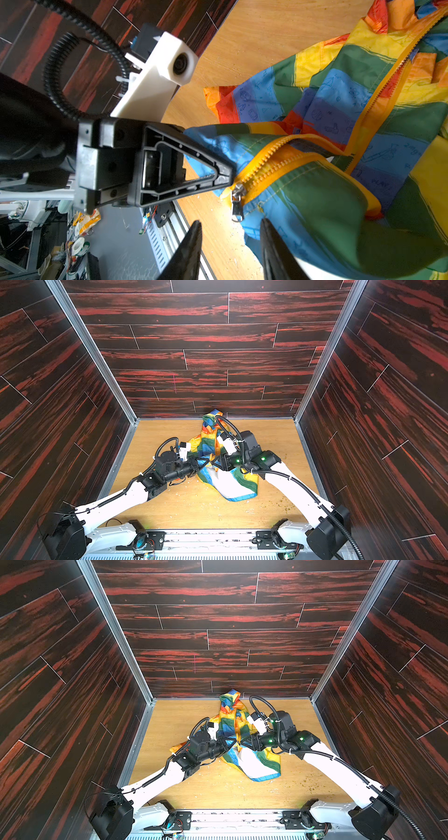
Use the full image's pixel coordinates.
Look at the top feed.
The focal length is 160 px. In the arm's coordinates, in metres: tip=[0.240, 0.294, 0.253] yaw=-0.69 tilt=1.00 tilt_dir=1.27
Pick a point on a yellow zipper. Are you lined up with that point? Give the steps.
Yellow zipper: pixel (266, 160)
Spot straight below the gripper: (247, 224)
Gap right in the picture ≈ 0.022 m
Gap up in the picture ≈ 0.043 m
Picture right, in the arm's axes = (cos(yaw), sin(yaw)) = (cos(-0.69), sin(-0.69)) = (0.771, -0.637)
Picture up, in the arm's axes = (-sin(yaw), cos(yaw)) = (0.637, 0.771)
Move = gap right × picture right + gap up × picture up = 0.022 × (0.771, -0.637) + 0.043 × (0.637, 0.771) = (0.044, 0.019) m
Goal = tip + move = (0.240, 0.294) + (0.044, 0.019) = (0.284, 0.313) m
Distance to move = √(0.044² + 0.019²) = 0.048 m
Lined up (within 0.02 m)? 0.048 ≥ 0.02, so no
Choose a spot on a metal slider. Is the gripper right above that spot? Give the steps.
Metal slider: pixel (238, 190)
Spot straight below the gripper: (247, 224)
Gap right in the picture ≈ -0.002 m
Gap up in the picture ≈ 0.023 m
Picture right, in the arm's axes = (cos(yaw), sin(yaw)) = (cos(-0.69), sin(-0.69)) = (0.771, -0.637)
Picture up, in the arm's axes = (-sin(yaw), cos(yaw)) = (0.637, 0.771)
Move = gap right × picture right + gap up × picture up = -0.002 × (0.771, -0.637) + 0.023 × (0.637, 0.771) = (0.013, 0.019) m
Goal = tip + move = (0.240, 0.294) + (0.013, 0.019) = (0.253, 0.313) m
Distance to move = √(0.013² + 0.019²) = 0.023 m
Lined up (within 0.02 m)? 0.023 ≥ 0.02, so no
